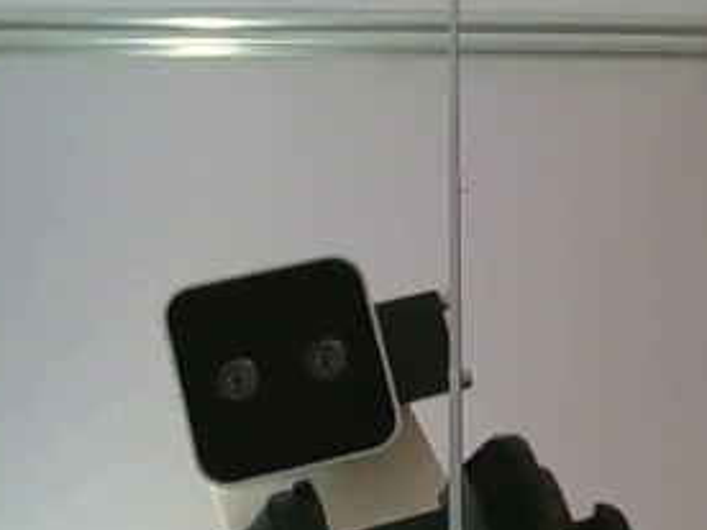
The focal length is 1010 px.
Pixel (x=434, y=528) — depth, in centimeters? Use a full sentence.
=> The estimated depth of pixel (x=434, y=528) from the camera is 18cm.
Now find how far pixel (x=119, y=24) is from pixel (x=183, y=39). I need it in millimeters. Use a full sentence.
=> The Euclidean distance from pixel (x=183, y=39) to pixel (x=119, y=24) measures 52mm.
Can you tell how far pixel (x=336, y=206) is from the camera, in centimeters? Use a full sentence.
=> The camera sees pixel (x=336, y=206) at a depth of 84cm.
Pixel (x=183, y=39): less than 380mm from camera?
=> No.
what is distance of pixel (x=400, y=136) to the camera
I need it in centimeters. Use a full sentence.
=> The camera sees pixel (x=400, y=136) at a depth of 85cm.
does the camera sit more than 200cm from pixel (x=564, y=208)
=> No.
